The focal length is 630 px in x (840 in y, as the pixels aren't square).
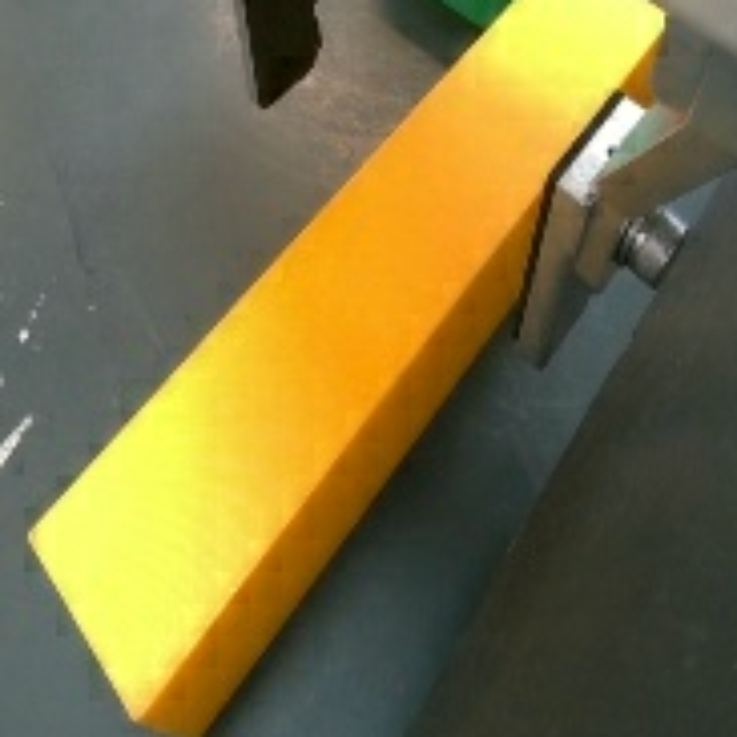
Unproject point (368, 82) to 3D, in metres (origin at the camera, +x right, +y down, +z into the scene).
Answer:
(0.000, -0.076, 0.218)

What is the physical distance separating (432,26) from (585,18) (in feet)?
0.230

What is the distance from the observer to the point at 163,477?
12.8 cm

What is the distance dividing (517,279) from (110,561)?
10.8cm

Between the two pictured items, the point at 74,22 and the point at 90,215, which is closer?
the point at 90,215

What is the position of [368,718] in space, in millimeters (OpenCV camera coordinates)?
(0, 59, 145)

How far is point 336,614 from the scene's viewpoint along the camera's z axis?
0.502 ft

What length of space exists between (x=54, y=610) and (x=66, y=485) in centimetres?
2.4

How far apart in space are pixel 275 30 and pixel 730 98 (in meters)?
0.107

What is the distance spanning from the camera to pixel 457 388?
0.568ft

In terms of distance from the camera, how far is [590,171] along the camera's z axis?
9.8 centimetres

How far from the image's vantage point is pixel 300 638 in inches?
5.96

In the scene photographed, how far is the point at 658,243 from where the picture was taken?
0.314ft

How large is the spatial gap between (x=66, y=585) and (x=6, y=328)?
0.093 metres

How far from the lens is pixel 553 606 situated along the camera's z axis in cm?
12.8

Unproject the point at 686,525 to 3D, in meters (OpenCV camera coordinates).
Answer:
(0.060, 0.022, 0.119)

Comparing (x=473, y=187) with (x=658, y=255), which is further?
(x=473, y=187)

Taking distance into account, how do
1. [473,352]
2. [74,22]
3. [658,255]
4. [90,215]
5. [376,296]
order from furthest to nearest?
[74,22]
[90,215]
[473,352]
[376,296]
[658,255]

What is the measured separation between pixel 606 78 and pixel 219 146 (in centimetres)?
12.3

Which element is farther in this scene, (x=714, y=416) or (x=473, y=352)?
(x=473, y=352)

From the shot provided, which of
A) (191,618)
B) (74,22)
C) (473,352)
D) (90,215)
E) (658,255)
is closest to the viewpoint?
(658,255)

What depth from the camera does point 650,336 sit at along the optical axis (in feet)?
0.527

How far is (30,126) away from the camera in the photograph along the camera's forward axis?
0.714ft
